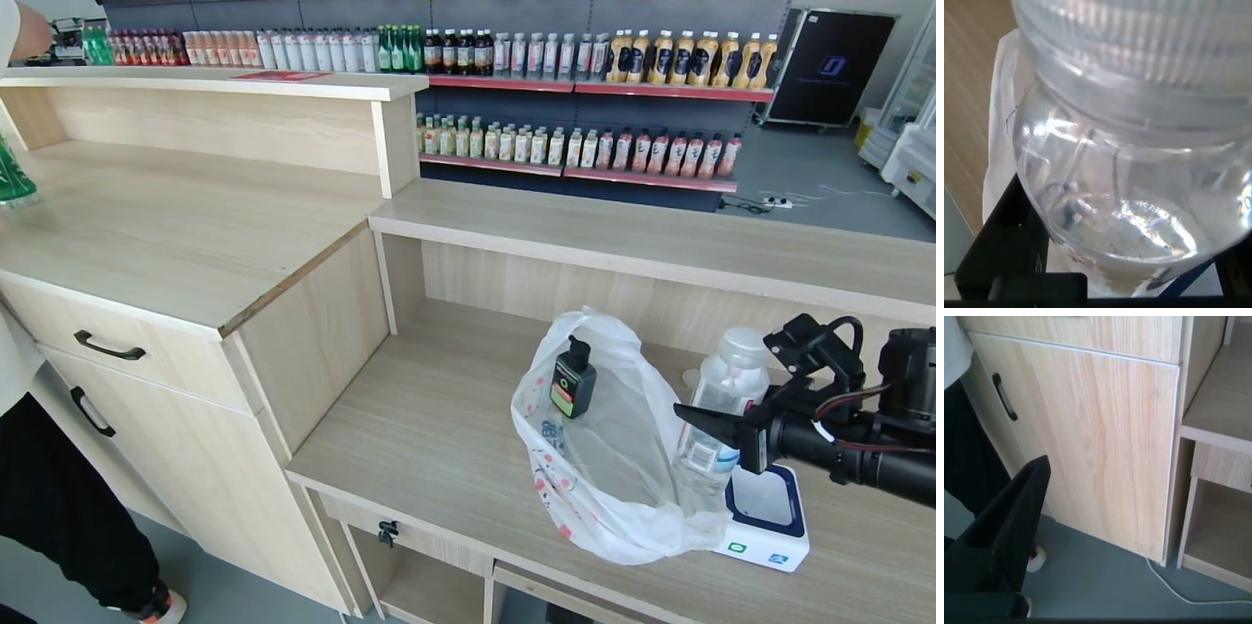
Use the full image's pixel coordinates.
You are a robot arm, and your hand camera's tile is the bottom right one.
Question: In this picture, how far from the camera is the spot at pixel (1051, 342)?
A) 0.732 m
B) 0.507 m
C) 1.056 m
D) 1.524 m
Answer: B)

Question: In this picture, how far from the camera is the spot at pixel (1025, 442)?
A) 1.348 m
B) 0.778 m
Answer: B)

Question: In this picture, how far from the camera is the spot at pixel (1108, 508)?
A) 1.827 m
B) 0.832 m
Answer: B)

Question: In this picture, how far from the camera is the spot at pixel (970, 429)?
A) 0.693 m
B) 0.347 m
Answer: A)

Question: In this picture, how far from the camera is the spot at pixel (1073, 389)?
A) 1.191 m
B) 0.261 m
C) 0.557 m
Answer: C)

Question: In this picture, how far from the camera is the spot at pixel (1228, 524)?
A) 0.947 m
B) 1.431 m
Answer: A)

